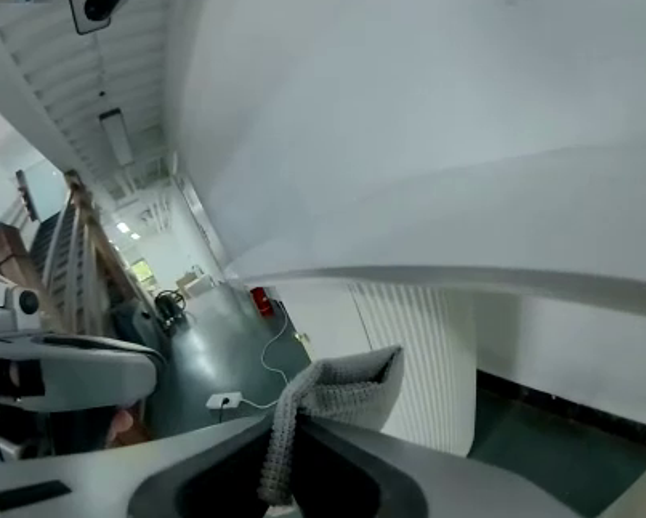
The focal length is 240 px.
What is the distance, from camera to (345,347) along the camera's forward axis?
15.69 inches

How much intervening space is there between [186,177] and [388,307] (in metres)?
3.447

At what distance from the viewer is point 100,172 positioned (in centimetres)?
268.2

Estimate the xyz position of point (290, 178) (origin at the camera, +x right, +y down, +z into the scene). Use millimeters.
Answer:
(-151, -397, 1167)

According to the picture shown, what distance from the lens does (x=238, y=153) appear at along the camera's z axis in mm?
1469

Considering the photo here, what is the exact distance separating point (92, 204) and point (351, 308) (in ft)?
11.210

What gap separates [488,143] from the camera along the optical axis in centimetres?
49.2

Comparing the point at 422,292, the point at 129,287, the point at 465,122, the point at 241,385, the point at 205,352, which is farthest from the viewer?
the point at 129,287

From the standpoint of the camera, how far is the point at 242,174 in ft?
5.129

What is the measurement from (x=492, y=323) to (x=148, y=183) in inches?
202.19

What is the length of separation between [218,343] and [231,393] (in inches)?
33.17

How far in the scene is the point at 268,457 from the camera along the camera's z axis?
79 millimetres

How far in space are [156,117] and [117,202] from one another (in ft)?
7.435

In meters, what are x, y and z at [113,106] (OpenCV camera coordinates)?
(-2.078, -1.679, 1.766)

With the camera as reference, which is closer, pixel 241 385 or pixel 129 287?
pixel 241 385

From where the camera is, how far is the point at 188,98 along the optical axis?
5.405ft

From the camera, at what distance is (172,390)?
1.412 m

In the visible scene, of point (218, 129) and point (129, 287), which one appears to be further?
point (129, 287)

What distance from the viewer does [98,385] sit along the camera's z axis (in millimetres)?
88

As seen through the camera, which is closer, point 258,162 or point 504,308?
point 504,308

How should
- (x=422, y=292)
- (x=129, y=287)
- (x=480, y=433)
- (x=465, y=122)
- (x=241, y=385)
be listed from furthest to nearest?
(x=129, y=287), (x=241, y=385), (x=480, y=433), (x=465, y=122), (x=422, y=292)

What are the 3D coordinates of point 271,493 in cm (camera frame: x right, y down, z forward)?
(-1.9, 9.9, 7.3)

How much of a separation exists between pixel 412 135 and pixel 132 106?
9.784 feet
